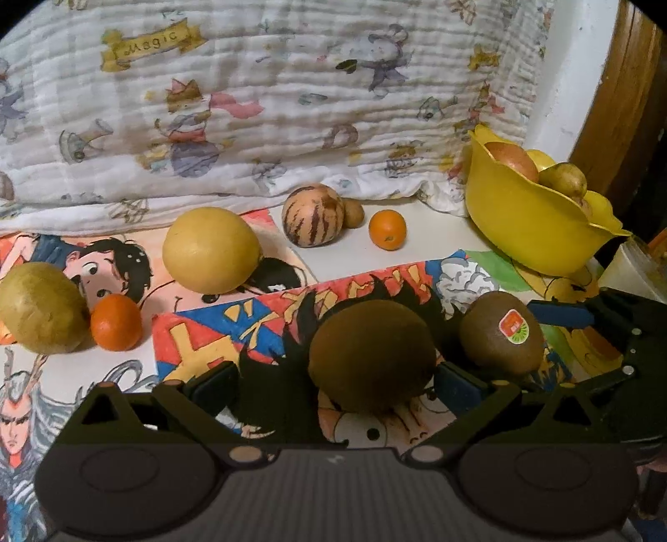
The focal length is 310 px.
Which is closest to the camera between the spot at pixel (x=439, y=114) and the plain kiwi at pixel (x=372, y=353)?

The plain kiwi at pixel (x=372, y=353)

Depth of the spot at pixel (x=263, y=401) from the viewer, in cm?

15.2cm

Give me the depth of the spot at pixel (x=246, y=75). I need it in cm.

17.4cm

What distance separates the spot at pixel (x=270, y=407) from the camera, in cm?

15.0cm

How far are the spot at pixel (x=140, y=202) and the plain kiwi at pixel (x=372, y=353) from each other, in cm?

20.0cm

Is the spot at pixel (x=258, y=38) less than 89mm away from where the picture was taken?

No

